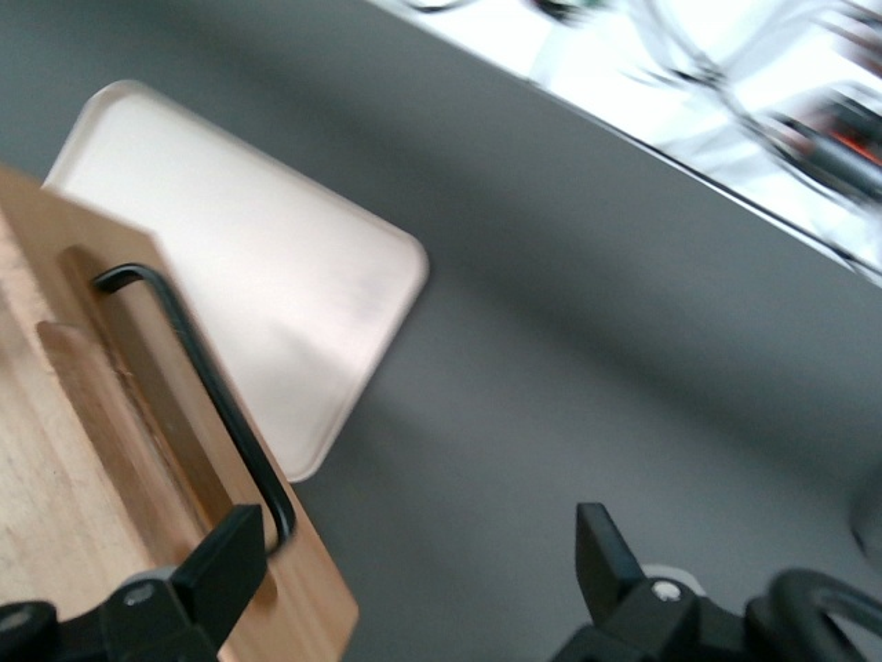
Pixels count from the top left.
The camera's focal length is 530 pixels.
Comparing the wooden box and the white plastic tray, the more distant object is the white plastic tray.
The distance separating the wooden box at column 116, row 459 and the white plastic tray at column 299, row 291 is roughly 14.7 in.
